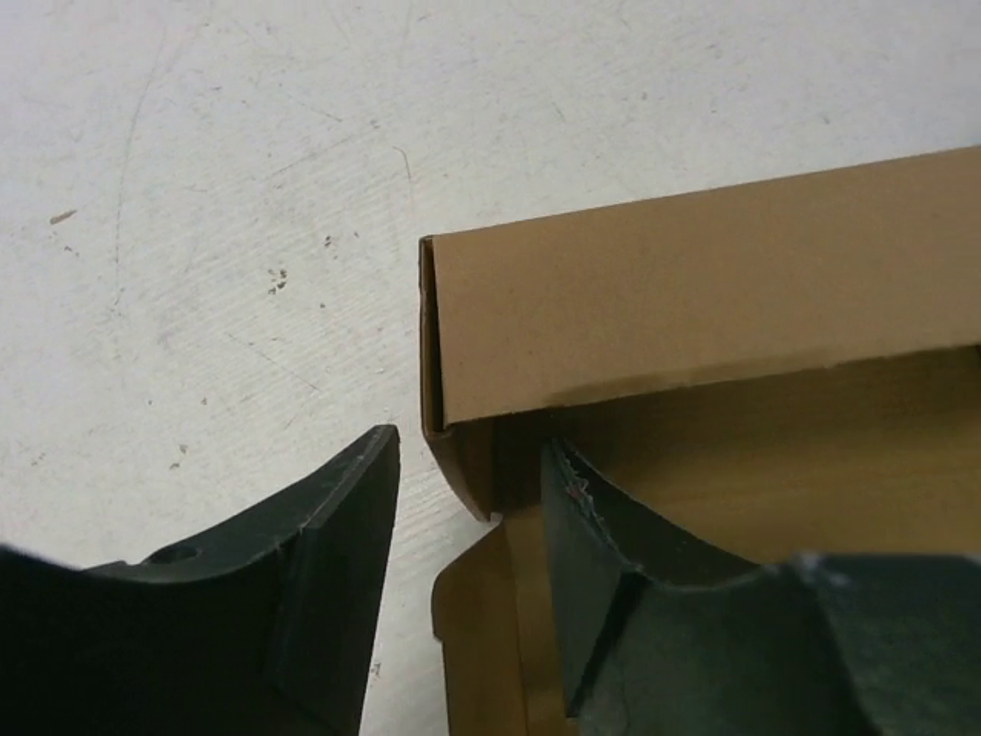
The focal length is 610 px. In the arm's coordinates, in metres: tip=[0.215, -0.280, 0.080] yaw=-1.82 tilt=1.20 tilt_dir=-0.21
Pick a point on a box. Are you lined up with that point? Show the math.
Box: at (754, 351)
Spot straight below the gripper: (467, 444)
Error right in the image ≈ 0.061 m
Error up in the image ≈ 0.011 m
Image right, in the arm's axes = (cos(yaw), sin(yaw)) = (cos(-1.82), sin(-1.82)) = (-0.247, -0.969)
Image up, in the arm's axes = (-sin(yaw), cos(yaw)) = (0.969, -0.247)
Move = error right × image right + error up × image up = 0.061 × (-0.247, -0.969) + 0.011 × (0.969, -0.247) = (-0.004, -0.062) m
New position = tip + move = (0.215, -0.280) + (-0.004, -0.062) = (0.211, -0.342) m
Length of the move = √((-0.004)² + (-0.062)²) = 0.062 m
Lined up (within 0.02 m)? 0.062 ≥ 0.02, so no
